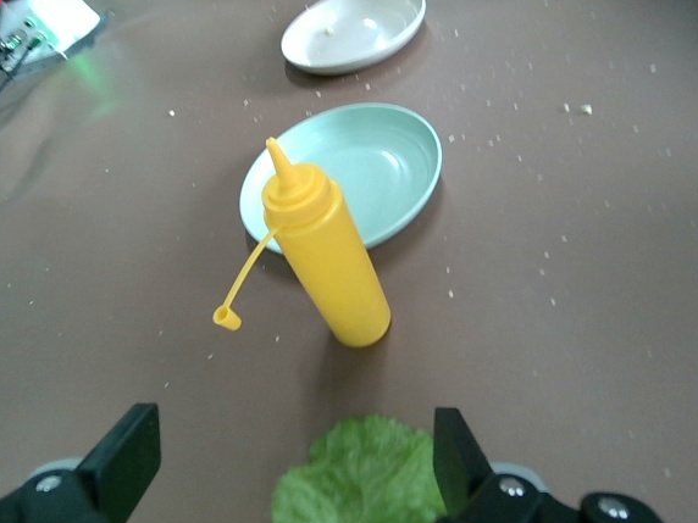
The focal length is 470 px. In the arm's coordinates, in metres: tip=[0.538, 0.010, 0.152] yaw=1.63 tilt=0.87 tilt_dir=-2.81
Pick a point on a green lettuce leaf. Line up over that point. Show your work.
Green lettuce leaf: pixel (366, 484)
Where the gripper would land: (394, 508)
Offset right in the picture ≈ -0.016 m
Offset up in the picture ≈ 0.015 m
Picture right, in the arm's axes = (cos(yaw), sin(yaw)) = (cos(1.63), sin(1.63)) = (-0.059, 0.998)
Picture up, in the arm's axes = (-sin(yaw), cos(yaw)) = (-0.998, -0.059)
Move = offset right * picture right + offset up * picture up = -0.016 * (-0.059, 0.998) + 0.015 * (-0.998, -0.059) = (-0.014, -0.017) m
Target = tip + move = (0.538, 0.010) + (-0.014, -0.017) = (0.524, -0.007) m
Distance to move = sqrt((-0.014)^2 + (-0.017)^2) = 0.022 m
Lined up before moving (within 0.02 m)? 0.022 >= 0.02, so no
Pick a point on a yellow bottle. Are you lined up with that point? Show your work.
Yellow bottle: pixel (309, 220)
Where the gripper would land: (394, 508)
Offset right in the picture ≈ -0.006 m
Offset up in the picture ≈ 0.116 m
Picture right, in the arm's axes = (cos(yaw), sin(yaw)) = (cos(1.63), sin(1.63)) = (-0.059, 0.998)
Picture up, in the arm's axes = (-sin(yaw), cos(yaw)) = (-0.998, -0.059)
Move = offset right * picture right + offset up * picture up = -0.006 * (-0.059, 0.998) + 0.116 * (-0.998, -0.059) = (-0.115, -0.013) m
Target = tip + move = (0.538, 0.010) + (-0.115, -0.013) = (0.423, -0.003) m
Distance to move = sqrt((-0.115)^2 + (-0.013)^2) = 0.116 m
Lined up (within 0.02 m)? 0.116 >= 0.02, so no
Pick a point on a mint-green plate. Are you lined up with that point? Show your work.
Mint-green plate: pixel (380, 149)
Where the gripper would land: (394, 508)
Offset right in the picture ≈ 0.019 m, after correcting for the viewing angle (in raw pixels, the point is left of the landing spot)
Offset up in the picture ≈ 0.322 m
Picture right, in the arm's axes = (cos(yaw), sin(yaw)) = (cos(1.63), sin(1.63)) = (-0.059, 0.998)
Picture up, in the arm's axes = (-sin(yaw), cos(yaw)) = (-0.998, -0.059)
Move = offset right * picture right + offset up * picture up = 0.019 * (-0.059, 0.998) + 0.322 * (-0.998, -0.059) = (-0.322, 0.000) m
Target = tip + move = (0.538, 0.010) + (-0.322, 0.000) = (0.216, 0.010) m
Distance to move = sqrt((-0.322)^2 + 0.000^2) = 0.322 m
Lined up (within 0.02 m)? 0.322 >= 0.02, so no
